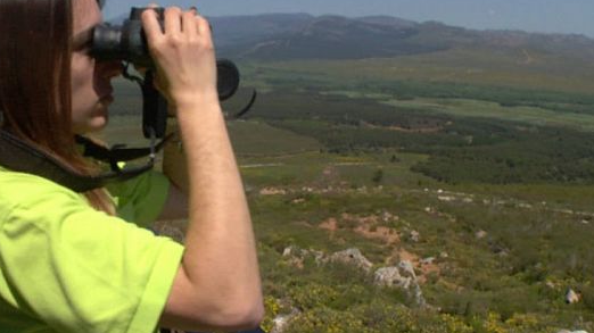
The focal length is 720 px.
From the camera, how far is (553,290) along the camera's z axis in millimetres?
15647

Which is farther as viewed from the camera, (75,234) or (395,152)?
(395,152)

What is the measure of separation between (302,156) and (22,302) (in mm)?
64725

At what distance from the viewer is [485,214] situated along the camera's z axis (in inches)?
1053

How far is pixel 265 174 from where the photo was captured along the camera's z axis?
167 ft

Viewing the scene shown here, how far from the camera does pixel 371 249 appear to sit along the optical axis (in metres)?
20.0

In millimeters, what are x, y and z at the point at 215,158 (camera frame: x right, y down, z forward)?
(-97, -9, 852)

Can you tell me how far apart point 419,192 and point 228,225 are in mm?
36719

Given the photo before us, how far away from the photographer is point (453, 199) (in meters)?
35.6

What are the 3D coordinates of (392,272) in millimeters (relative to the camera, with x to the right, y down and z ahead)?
(1904, 2125, 14479)

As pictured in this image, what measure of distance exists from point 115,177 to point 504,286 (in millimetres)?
15946

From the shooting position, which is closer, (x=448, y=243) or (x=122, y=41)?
(x=122, y=41)

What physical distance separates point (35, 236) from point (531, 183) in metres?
55.9

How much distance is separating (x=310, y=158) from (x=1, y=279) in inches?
2498

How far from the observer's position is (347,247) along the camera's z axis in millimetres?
19979

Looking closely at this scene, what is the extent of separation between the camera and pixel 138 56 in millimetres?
917

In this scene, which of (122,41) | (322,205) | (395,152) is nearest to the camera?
(122,41)

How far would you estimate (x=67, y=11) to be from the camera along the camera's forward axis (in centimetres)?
89

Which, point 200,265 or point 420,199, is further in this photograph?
point 420,199

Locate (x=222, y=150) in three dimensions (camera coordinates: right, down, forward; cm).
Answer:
(-9, -2, 86)

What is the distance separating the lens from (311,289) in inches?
469

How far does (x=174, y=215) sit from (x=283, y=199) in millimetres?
31508

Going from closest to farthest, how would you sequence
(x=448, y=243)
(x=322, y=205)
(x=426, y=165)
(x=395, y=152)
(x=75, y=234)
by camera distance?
(x=75, y=234) < (x=448, y=243) < (x=322, y=205) < (x=426, y=165) < (x=395, y=152)
